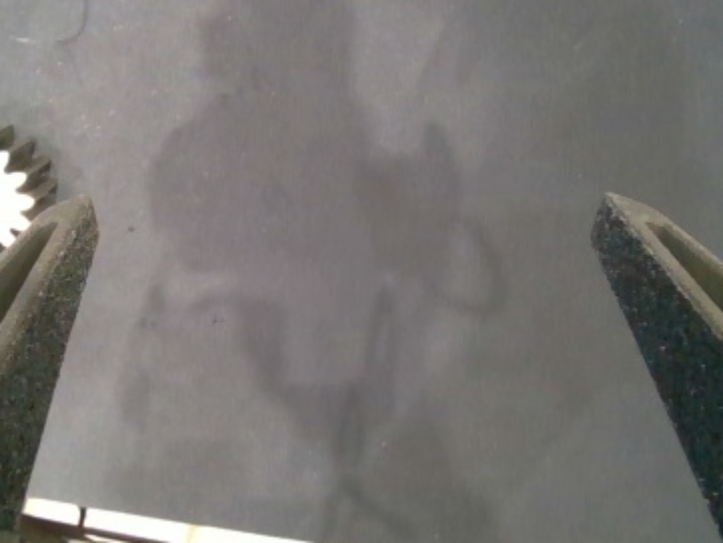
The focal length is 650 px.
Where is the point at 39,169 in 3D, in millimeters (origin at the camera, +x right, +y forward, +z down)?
(-131, 250, -41)

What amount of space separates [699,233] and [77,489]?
325mm

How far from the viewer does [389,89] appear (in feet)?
0.88

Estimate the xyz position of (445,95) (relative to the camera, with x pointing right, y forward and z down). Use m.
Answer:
(0.034, 0.271, -0.073)

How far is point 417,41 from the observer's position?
262mm

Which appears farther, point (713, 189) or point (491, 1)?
point (713, 189)

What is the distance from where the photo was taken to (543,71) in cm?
27.3

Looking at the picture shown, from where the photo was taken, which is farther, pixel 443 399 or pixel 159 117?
pixel 443 399

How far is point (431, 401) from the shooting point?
32.9cm

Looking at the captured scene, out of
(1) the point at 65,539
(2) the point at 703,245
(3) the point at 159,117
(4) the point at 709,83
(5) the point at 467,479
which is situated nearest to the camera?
(3) the point at 159,117

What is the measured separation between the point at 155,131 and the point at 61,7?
0.06 meters

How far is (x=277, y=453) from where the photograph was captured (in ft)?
1.08

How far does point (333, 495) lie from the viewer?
34.4 cm

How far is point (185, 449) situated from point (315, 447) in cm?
6.6

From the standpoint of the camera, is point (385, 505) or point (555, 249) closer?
point (555, 249)

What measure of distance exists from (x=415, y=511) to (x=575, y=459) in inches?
3.42

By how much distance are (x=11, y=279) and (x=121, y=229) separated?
0.19 m

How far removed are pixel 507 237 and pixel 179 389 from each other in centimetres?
16.9

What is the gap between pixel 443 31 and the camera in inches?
10.29

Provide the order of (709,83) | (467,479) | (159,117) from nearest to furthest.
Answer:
(159,117)
(709,83)
(467,479)

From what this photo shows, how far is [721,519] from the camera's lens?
0.10 metres

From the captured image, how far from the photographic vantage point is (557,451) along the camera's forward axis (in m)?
0.35

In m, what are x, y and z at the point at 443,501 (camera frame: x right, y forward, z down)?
(0.042, 0.354, 0.121)
